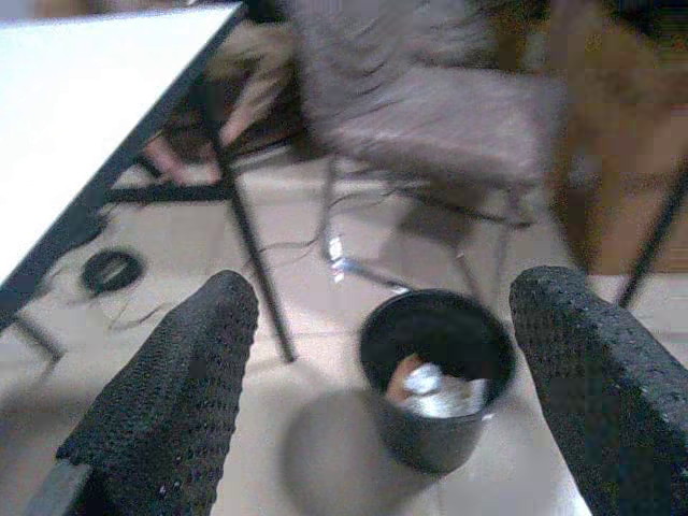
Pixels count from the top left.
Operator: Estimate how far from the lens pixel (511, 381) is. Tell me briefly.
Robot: From the lens, pixel (511, 381) is about 63.3 centimetres away.
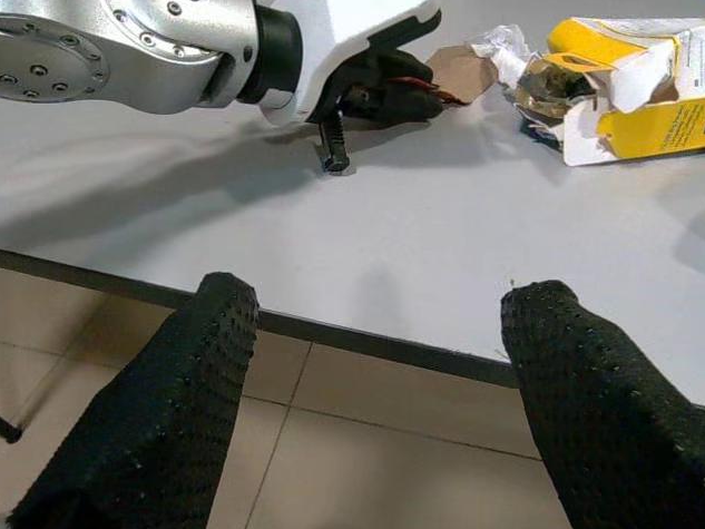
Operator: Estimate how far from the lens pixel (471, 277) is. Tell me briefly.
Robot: From the lens, pixel (471, 277) is about 19.9 centimetres away.
